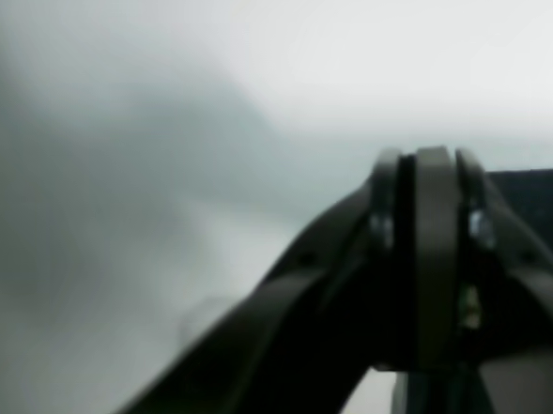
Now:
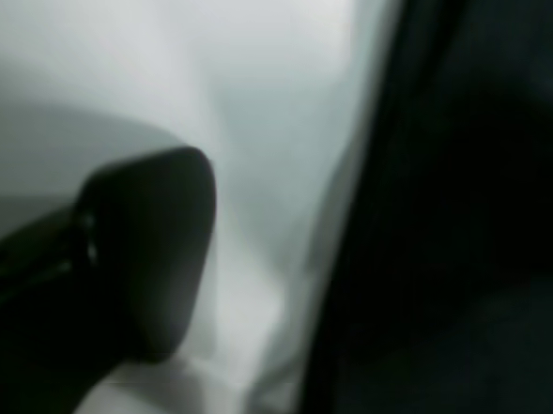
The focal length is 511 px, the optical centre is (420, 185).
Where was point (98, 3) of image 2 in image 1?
[289, 180]
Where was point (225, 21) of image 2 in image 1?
[357, 175]
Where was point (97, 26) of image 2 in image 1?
[290, 193]
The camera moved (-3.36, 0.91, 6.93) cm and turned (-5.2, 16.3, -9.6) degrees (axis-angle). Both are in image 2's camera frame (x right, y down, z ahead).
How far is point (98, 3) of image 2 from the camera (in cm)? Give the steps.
In image 1: (289, 180)
Lens distortion: small
With the camera's turn undone = (289, 180) rotated by (5.2, -16.3, 9.6) degrees = (123, 92)
Parallax in y = 92 - 3 = 89 px
Pixels from centre = 92 - 185 = -93 px
Depth = (focal length × move down - pixels from centre × move ahead) / parallax = (511 × 0.91 - (-93) × 6.93) / 89 = (465.01 - (-644.49)) / 89 = 1109.5 / 89 = 12.5 cm
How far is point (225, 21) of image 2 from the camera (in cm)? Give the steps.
In image 1: (357, 175)
Lens distortion: small
With the camera's turn undone = (357, 175) rotated by (5.2, -16.3, 9.6) degrees = (206, 101)
Parallax in y = 101 - 21 = 80 px
Pixels from centre = 101 - 185 = -84 px
Depth = (focal length × move down - pixels from centre × move ahead) / parallax = (511 × 0.91 - (-84) × 6.93) / 80 = (465.01 - (-582.12)) / 80 = 1047.13 / 80 = 13.1 cm
